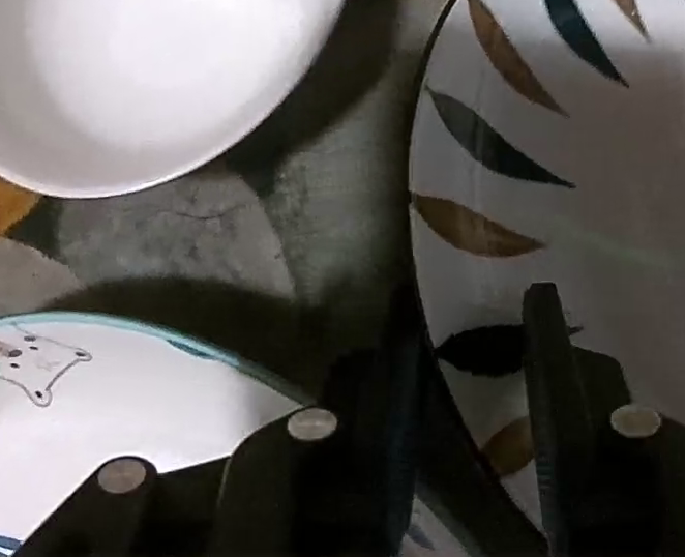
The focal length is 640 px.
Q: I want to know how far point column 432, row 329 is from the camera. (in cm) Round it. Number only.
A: 12
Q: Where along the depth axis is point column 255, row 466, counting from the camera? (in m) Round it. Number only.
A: 0.08
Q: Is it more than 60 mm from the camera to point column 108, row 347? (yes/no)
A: Yes.
